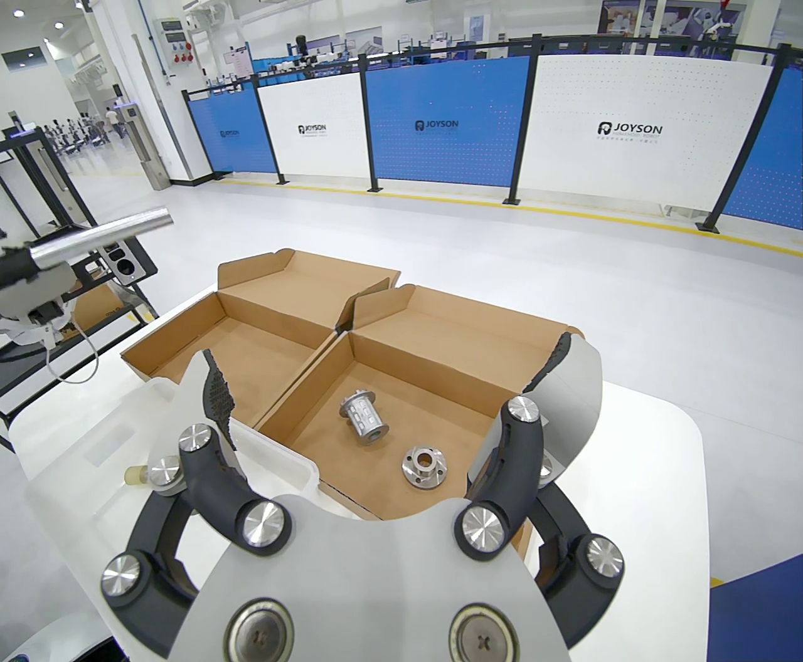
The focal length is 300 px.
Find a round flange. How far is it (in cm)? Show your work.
Pixel: (425, 462)
Edge pixels: (402, 467), (446, 467)
Apparent span = 446 − 402 = 44 px
True span ≈ 5.7 cm
Distance from the camera = focal length × true span / apparent span = 300 × 5.7 / 44 = 38.9 cm
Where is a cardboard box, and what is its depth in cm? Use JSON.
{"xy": [277, 309], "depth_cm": 56.6}
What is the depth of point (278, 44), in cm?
384.8
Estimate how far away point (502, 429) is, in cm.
8.1
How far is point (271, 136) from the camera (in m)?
3.401
